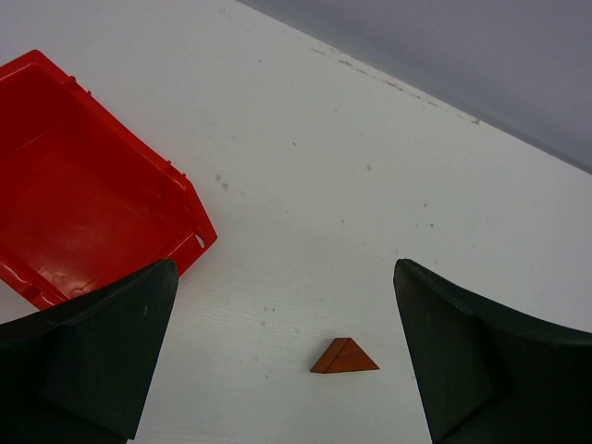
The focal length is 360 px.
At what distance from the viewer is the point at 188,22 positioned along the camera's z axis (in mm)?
403

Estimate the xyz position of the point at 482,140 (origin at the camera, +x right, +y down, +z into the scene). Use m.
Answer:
(0.282, -0.132, 0.559)

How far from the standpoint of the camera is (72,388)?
0.08m

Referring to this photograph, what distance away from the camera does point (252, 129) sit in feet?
1.29

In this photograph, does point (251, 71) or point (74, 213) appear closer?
point (74, 213)

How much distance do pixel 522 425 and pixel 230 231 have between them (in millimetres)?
303

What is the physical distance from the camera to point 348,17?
0.48 m

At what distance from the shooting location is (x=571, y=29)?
46.7cm

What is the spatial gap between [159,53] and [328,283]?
11.85 inches

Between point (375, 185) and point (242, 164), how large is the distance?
165 mm

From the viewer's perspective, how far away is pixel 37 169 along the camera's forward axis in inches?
11.64

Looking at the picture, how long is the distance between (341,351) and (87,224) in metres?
0.25

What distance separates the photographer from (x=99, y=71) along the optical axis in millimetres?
346

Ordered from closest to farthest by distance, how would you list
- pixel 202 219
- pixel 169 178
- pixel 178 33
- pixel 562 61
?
1. pixel 169 178
2. pixel 202 219
3. pixel 178 33
4. pixel 562 61

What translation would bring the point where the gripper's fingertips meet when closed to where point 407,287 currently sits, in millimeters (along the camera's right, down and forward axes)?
(48, -1, -14)

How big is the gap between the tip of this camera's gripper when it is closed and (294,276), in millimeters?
216

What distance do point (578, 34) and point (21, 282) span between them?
2.153 feet

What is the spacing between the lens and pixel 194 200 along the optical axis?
0.28 meters

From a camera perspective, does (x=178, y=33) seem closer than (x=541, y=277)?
Yes

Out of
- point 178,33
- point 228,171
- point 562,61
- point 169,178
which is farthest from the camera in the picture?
point 562,61

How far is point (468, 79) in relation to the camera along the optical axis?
554 mm

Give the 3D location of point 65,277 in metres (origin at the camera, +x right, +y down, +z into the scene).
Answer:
(-0.186, 0.041, 0.281)

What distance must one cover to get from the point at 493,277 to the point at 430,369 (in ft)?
1.39

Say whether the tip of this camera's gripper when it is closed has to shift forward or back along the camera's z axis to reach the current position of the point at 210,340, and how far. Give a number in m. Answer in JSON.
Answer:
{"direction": "forward", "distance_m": 0.164}

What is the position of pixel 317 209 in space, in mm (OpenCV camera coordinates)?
(17, -17, 397)

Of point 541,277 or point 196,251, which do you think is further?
point 541,277

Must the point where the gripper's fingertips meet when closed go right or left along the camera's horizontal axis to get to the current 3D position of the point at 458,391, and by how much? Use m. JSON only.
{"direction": "right", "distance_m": 0.048}
